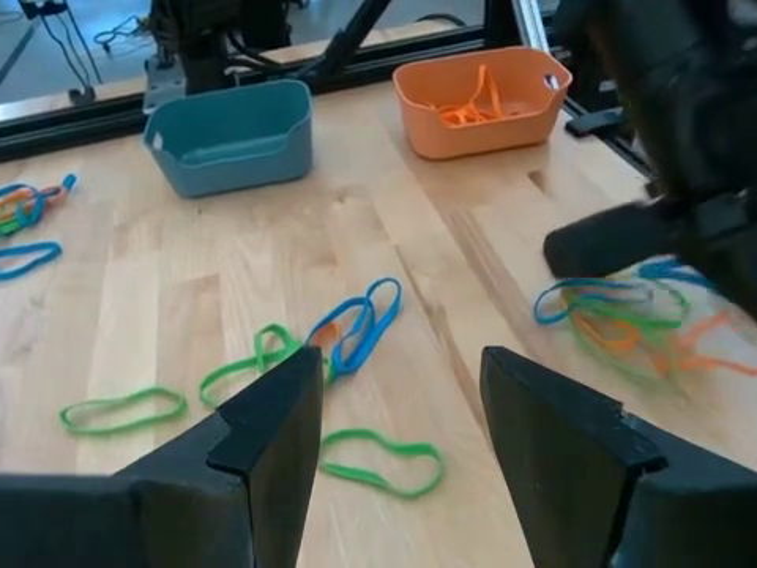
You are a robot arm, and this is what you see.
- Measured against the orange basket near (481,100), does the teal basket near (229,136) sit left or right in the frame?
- left
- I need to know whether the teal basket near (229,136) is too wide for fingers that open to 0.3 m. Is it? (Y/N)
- N
